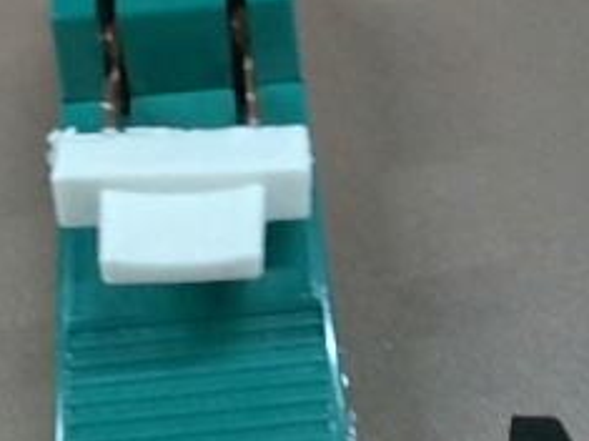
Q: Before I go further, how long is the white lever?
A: Around 4 cm
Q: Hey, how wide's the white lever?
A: Around 2 cm
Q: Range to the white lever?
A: Around 14 cm
